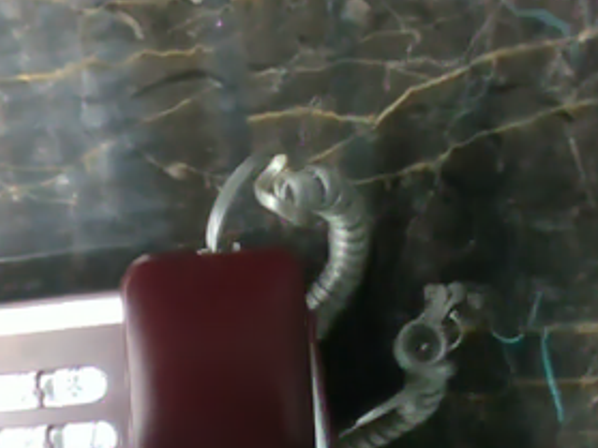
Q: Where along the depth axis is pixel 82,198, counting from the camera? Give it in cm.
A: About 33.5cm.
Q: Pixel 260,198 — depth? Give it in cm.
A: About 30.8cm.
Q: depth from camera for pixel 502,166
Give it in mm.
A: About 306mm.
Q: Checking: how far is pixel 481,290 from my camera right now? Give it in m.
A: About 0.317m.
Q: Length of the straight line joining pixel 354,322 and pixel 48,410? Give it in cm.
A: About 10.4cm.
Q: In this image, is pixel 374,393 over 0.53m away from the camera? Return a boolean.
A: False
